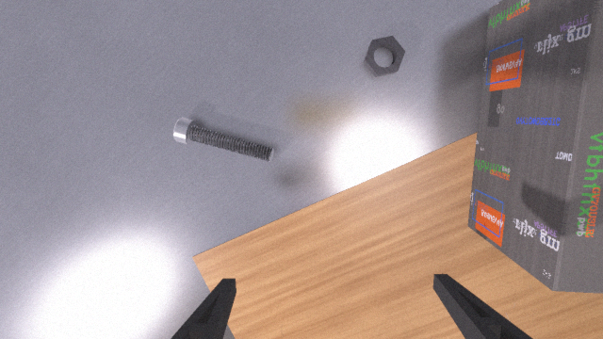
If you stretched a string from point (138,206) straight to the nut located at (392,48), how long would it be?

15.4 cm.

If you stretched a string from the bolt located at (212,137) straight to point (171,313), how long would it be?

10.5 cm.

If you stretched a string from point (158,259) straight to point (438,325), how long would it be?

15.7 cm.

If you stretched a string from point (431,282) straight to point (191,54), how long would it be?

17.0 cm.

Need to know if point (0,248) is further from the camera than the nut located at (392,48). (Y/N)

Y.

